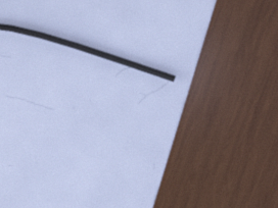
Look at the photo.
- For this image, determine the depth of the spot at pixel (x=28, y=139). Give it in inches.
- 13.2 inches.
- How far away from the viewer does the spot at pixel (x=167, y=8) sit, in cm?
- 30.6 centimetres.
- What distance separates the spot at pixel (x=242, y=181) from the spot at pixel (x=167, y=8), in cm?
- 116.8 centimetres.
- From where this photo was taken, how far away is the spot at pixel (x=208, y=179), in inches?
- 55.0 inches.
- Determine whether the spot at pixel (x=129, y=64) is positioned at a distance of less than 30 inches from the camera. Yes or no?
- Yes.
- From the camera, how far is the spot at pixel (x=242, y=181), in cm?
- 139.9 centimetres.
